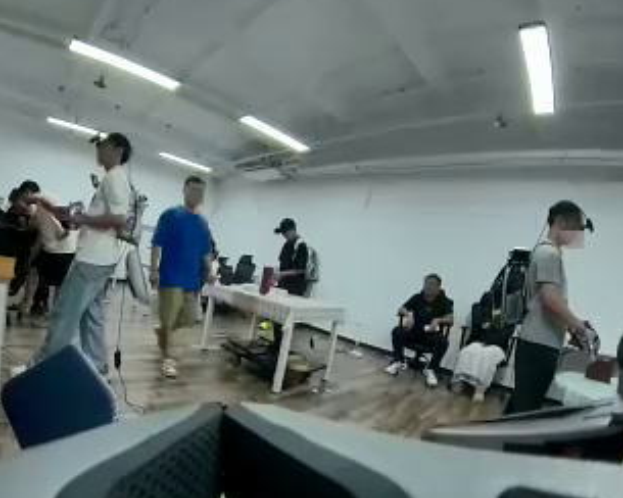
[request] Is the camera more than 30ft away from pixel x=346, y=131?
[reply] no
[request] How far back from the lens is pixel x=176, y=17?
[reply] Roughly 9.1ft.
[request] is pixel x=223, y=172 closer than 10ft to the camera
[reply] no
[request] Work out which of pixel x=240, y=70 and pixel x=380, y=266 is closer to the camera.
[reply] Pixel x=240, y=70 is in front.
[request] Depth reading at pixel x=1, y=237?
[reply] 6.2ft from the camera.
